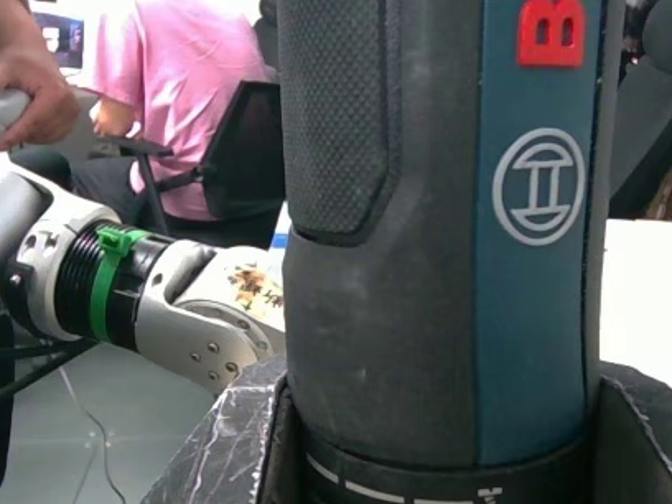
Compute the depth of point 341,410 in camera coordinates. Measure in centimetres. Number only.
7.0

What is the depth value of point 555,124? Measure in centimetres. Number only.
6.2

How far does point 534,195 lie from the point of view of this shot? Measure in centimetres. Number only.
6.3

